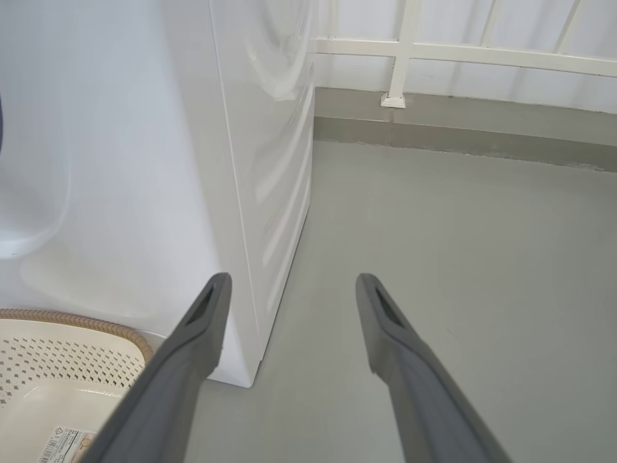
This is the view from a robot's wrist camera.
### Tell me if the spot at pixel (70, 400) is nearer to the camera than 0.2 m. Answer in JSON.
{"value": false}

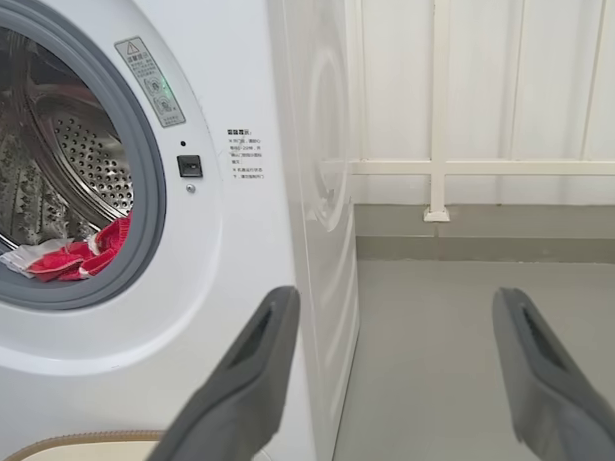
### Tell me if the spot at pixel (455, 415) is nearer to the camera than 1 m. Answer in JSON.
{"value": true}

